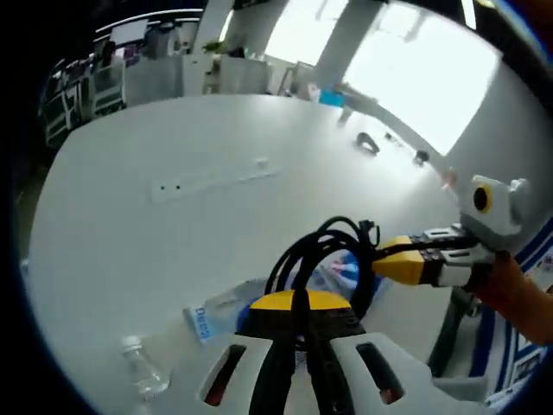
Question: For pixel (x=302, y=98) and pixel (x=350, y=179), which is farther from the camera?
Answer: Pixel (x=302, y=98)

Question: what depth is pixel (x=237, y=325) at
Answer: 19.3 cm

Question: From pixel (x=244, y=269), how far is pixel (x=350, y=179)?
Answer: 40.6 cm

Question: Let me know how far beyond pixel (x=137, y=217) pixel (x=208, y=184) sits along the viewing direction.
Answer: 10.2 cm

Question: I'd like the distance from the camera to pixel (x=346, y=64).
Answer: 187.7 cm

Question: Checking: how far is pixel (x=244, y=269) from my camera right now?
Answer: 25.9 cm

Question: distance pixel (x=346, y=64) and pixel (x=137, y=217)
Answer: 285.4 cm

